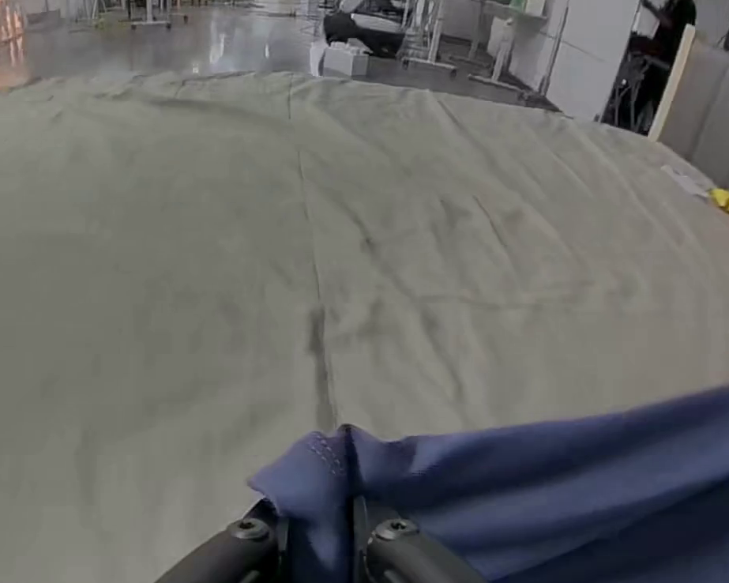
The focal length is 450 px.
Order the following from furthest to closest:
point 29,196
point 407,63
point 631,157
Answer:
1. point 407,63
2. point 631,157
3. point 29,196

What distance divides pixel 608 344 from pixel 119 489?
409mm

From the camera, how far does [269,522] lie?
91 millimetres

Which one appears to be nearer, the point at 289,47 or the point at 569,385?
the point at 569,385

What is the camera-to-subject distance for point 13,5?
12.920 feet

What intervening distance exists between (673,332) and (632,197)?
15.24 inches

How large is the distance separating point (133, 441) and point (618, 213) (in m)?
0.701

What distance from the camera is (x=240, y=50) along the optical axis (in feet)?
11.188

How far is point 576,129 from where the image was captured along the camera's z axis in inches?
39.10

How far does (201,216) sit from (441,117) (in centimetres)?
57.2

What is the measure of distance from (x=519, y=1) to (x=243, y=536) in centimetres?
426.6

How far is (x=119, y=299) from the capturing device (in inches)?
12.50

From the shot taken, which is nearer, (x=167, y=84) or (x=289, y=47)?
(x=167, y=84)

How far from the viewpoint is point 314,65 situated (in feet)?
10.470

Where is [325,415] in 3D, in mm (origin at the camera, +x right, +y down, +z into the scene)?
(-24, 78, 275)

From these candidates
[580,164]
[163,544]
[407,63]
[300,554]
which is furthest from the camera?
[407,63]

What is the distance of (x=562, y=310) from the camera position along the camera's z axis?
16.10 inches

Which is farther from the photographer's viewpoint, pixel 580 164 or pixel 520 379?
pixel 580 164

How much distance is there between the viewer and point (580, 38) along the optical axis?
2754 mm

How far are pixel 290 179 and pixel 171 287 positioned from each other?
22.6 centimetres

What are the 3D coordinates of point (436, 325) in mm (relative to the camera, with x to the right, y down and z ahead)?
(58, 27, 360)

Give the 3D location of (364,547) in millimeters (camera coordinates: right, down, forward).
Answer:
(1, 51, 81)

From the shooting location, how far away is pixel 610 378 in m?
0.350
